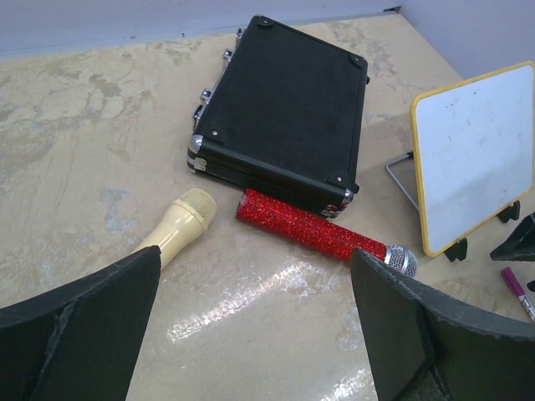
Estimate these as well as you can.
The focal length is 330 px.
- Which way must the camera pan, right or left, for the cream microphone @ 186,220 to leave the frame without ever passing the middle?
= right
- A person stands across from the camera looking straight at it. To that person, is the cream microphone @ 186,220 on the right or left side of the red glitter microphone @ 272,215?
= right
